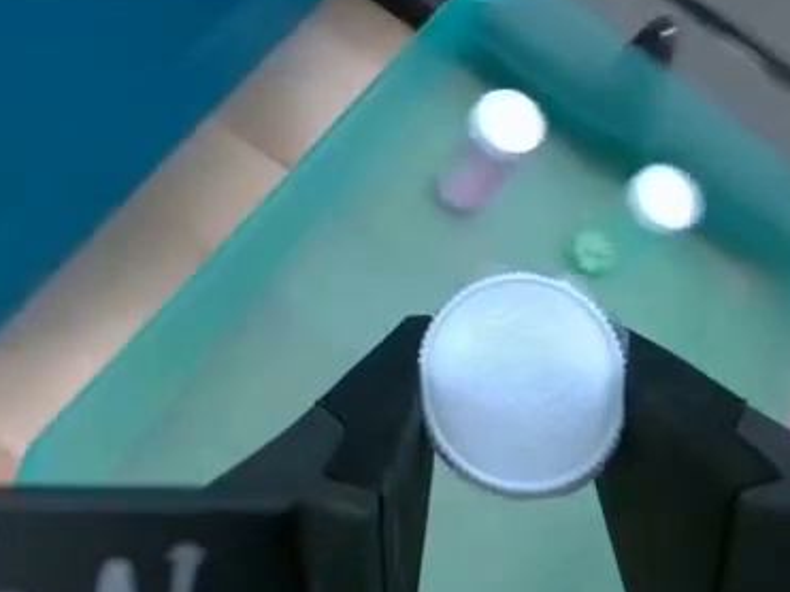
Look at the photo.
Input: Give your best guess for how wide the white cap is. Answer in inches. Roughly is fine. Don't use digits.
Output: One inch
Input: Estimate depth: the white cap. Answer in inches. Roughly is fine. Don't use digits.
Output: Three inches
